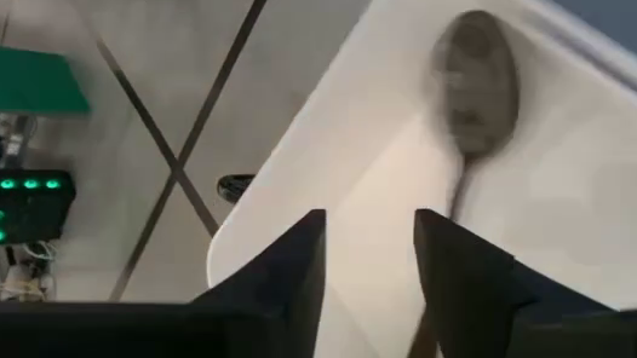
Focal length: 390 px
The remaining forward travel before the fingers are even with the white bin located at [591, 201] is 0.051 m.
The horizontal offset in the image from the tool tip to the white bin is 0.098 m to the right.
